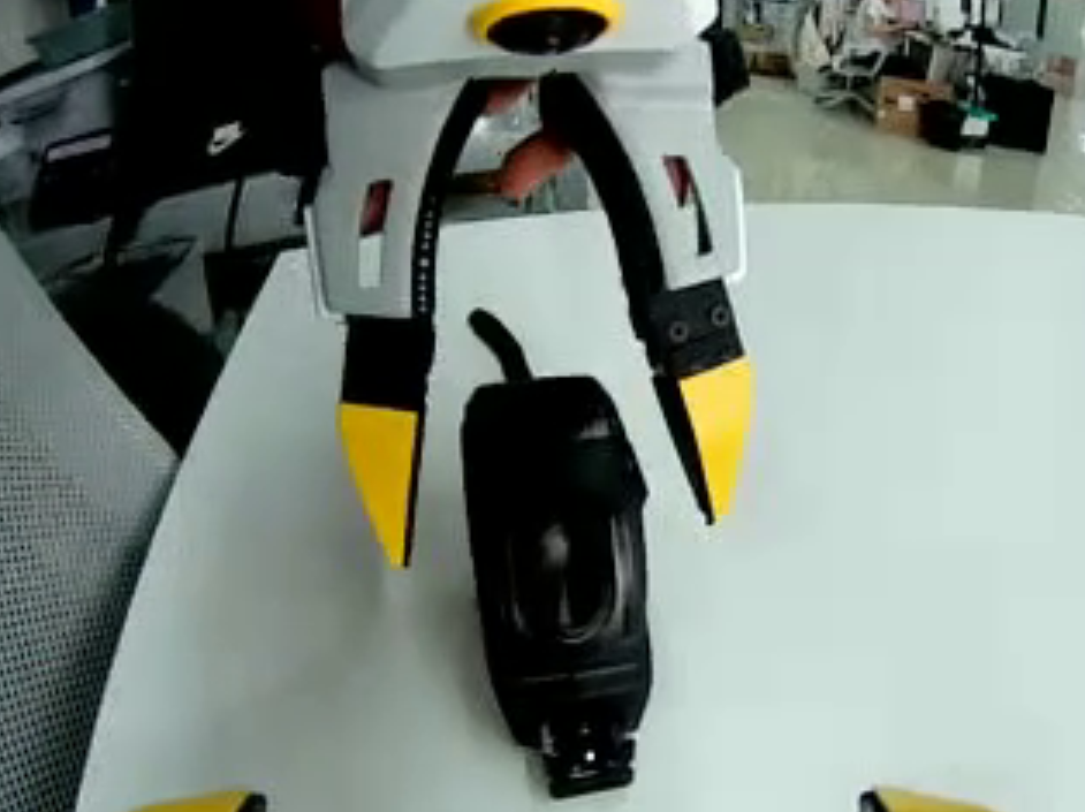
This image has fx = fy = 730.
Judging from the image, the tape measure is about 112 mm long.
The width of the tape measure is 44 mm.
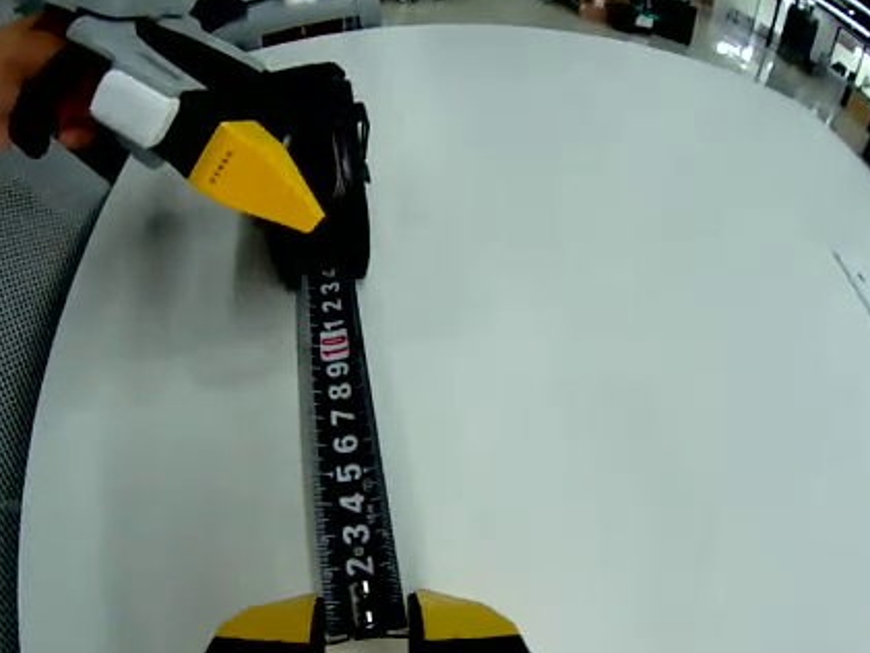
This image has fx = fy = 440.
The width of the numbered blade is 22 mm.
